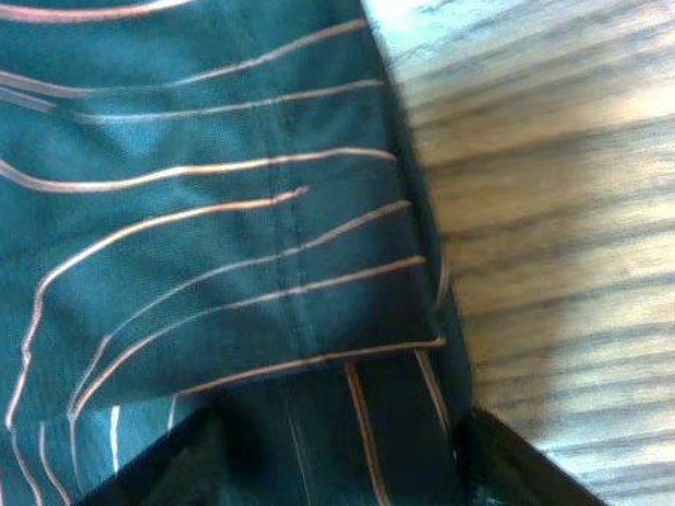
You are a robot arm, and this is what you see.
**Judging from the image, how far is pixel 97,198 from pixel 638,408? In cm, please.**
10.7 cm

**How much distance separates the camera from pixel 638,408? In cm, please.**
9.1 cm

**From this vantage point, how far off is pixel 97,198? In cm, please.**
8.6 cm

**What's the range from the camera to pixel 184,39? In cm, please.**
7.7 cm

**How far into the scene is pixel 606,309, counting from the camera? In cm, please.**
8.6 cm

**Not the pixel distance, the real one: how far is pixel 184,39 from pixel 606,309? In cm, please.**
8.5 cm

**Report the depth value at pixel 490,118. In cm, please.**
7.9 cm

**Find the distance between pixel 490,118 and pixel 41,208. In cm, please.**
7.9 cm

